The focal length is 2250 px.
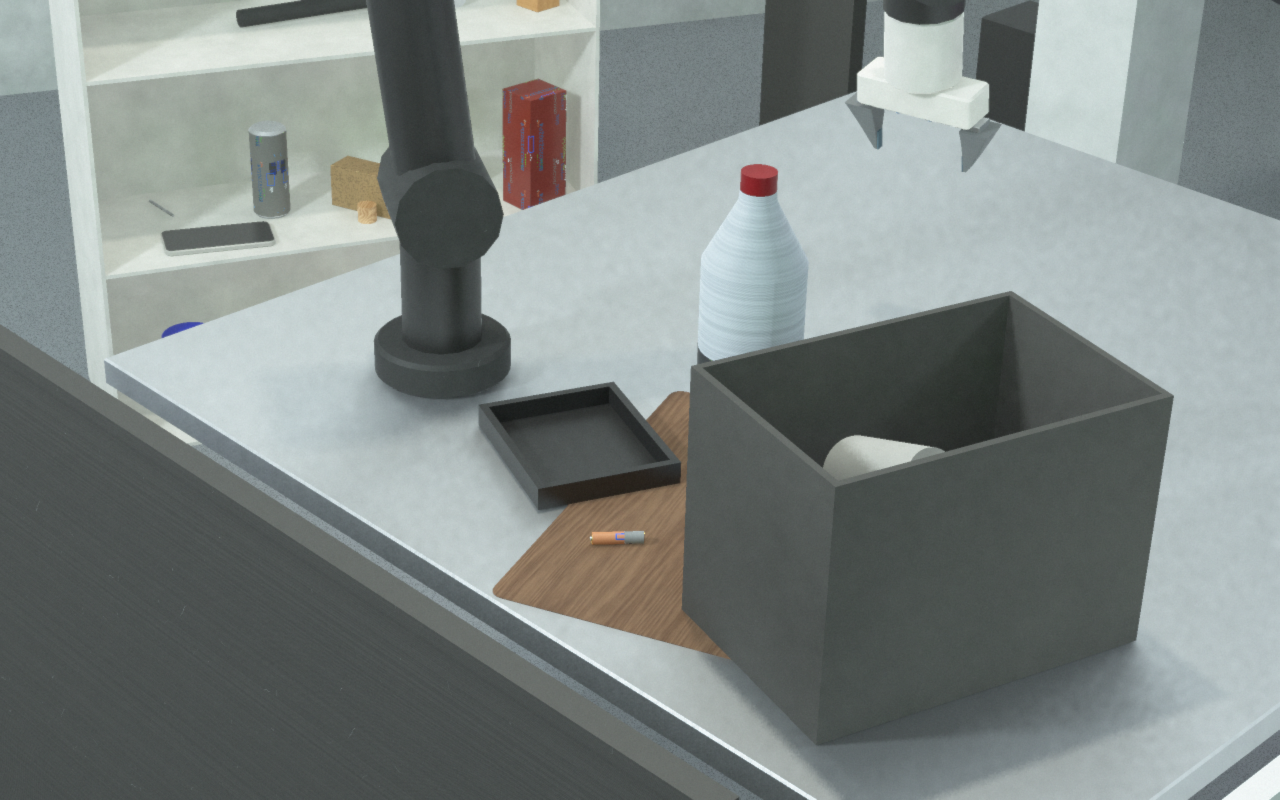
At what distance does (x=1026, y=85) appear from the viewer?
333.4 centimetres

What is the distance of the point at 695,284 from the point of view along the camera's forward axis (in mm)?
2337

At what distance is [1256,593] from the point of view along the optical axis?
6.047 feet

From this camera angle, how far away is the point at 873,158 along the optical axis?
8.699ft

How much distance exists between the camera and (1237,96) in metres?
4.601

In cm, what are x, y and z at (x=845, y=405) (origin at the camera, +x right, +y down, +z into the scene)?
(16.3, 0.4, 178.3)

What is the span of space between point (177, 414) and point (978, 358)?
754mm

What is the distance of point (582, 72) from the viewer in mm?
3260

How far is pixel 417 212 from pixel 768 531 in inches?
21.40

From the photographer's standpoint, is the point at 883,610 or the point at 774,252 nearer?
the point at 883,610

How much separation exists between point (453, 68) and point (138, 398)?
17.79 inches

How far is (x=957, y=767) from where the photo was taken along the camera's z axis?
64.19 inches

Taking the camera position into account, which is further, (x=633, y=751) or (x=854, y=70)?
(x=854, y=70)

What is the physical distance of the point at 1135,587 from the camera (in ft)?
5.736

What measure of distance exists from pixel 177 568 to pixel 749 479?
41.7cm

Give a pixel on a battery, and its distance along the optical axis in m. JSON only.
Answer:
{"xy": [617, 537], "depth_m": 1.879}

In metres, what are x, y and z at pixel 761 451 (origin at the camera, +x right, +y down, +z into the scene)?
(0.088, 0.037, 1.627)

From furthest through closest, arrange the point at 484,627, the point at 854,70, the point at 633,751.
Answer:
1. the point at 854,70
2. the point at 484,627
3. the point at 633,751
